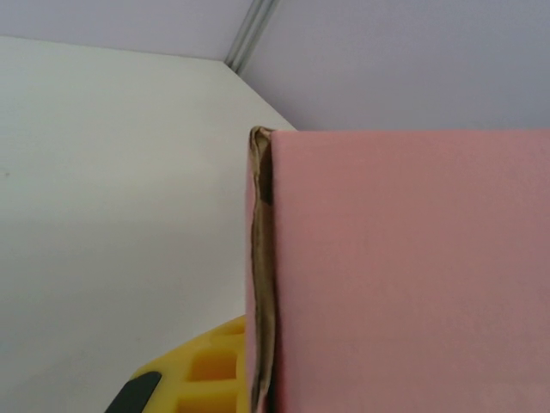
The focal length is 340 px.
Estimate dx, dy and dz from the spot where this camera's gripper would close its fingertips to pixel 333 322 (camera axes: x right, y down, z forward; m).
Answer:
(0.007, -0.017, -0.043)

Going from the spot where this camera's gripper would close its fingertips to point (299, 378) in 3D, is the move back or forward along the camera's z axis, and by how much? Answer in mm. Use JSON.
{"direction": "back", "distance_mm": 46}

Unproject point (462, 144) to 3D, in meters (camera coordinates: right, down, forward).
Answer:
(0.035, -0.012, 0.062)

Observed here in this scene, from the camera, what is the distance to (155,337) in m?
0.26

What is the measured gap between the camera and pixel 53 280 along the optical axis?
254mm

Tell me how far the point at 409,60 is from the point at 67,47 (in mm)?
549

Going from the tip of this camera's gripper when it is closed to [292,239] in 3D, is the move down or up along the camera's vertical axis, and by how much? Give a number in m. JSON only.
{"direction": "up", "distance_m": 0.029}

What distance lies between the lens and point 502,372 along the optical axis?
0.05 m

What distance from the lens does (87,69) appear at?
47.4 cm

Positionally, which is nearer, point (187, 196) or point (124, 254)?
point (124, 254)

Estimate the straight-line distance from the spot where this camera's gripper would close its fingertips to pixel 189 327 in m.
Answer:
0.21

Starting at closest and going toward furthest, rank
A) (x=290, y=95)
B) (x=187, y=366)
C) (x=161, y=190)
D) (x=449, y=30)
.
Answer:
(x=187, y=366), (x=161, y=190), (x=449, y=30), (x=290, y=95)

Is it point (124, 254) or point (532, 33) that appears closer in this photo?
point (124, 254)

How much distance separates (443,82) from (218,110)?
0.39 meters

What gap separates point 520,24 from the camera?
1.605ft

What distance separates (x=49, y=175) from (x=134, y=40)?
35.4cm

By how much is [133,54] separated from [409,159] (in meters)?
0.63

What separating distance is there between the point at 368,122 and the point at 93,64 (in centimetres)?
48.3

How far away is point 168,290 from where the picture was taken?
11.77 inches

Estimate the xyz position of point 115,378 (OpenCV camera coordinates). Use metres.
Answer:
(-0.108, 0.118, 0.230)

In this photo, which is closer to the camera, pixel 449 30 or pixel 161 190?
pixel 161 190

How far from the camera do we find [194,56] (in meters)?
0.69

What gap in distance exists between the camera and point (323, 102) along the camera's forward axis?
0.70 metres

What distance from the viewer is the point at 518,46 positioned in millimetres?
498

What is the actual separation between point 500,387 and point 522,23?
625 mm

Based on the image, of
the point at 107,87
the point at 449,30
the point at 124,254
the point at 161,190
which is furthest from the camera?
the point at 449,30

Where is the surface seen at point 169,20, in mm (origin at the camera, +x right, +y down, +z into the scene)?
(-178, -326, 585)
